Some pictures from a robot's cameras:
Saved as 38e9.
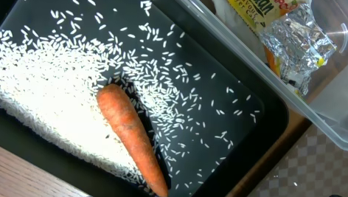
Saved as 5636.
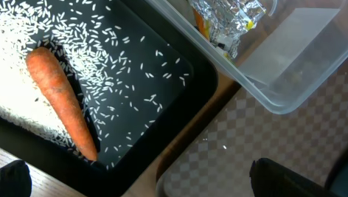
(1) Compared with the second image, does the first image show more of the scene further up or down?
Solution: Up
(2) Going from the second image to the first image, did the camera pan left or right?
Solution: Left
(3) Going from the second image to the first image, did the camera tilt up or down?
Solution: Up
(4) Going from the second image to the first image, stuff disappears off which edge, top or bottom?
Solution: Bottom
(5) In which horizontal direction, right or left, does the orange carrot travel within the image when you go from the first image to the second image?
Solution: Left
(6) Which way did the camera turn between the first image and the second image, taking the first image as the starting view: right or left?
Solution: Right
